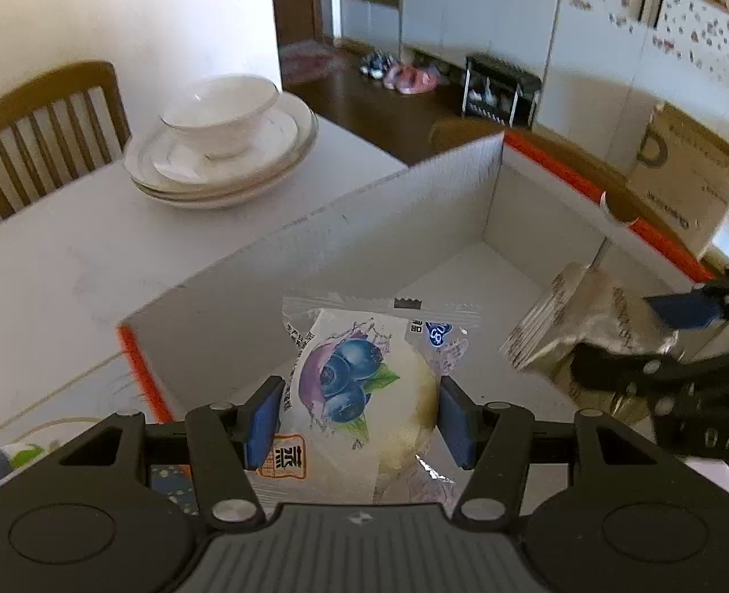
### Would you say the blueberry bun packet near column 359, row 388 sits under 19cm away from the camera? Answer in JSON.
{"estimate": true}

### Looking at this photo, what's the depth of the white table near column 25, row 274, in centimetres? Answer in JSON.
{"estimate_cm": 33.3}

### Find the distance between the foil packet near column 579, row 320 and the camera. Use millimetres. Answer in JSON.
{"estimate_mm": 175}

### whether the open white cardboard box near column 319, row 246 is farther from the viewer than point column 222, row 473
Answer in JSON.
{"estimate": true}

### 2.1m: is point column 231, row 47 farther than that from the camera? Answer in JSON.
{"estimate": false}

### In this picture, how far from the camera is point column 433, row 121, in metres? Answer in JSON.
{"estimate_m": 1.970}

